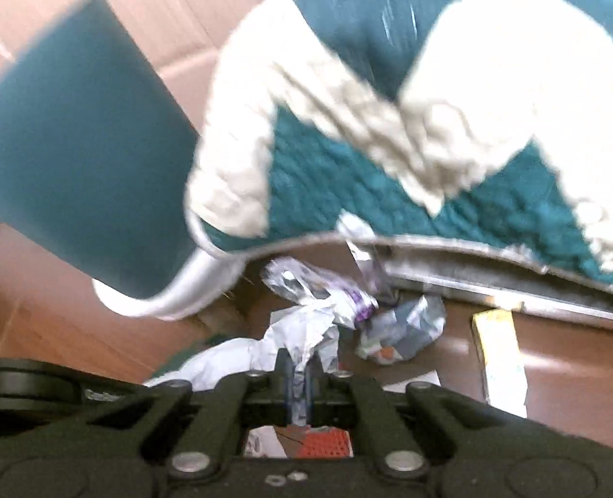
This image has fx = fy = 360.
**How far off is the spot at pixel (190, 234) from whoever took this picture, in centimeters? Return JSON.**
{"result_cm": 39.2}

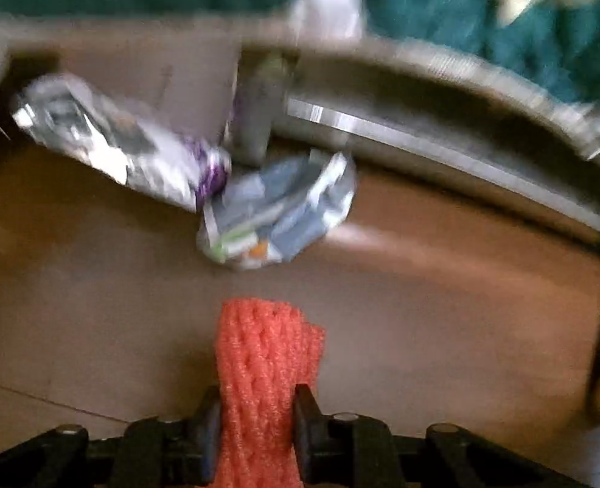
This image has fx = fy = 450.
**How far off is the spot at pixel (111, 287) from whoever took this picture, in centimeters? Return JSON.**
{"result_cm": 33.1}

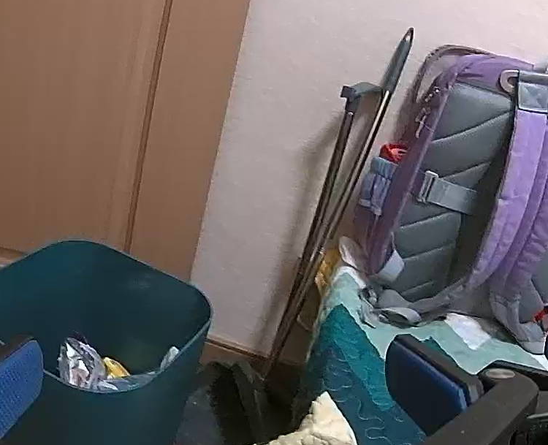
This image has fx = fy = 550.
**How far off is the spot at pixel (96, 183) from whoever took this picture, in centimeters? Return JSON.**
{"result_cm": 90.9}

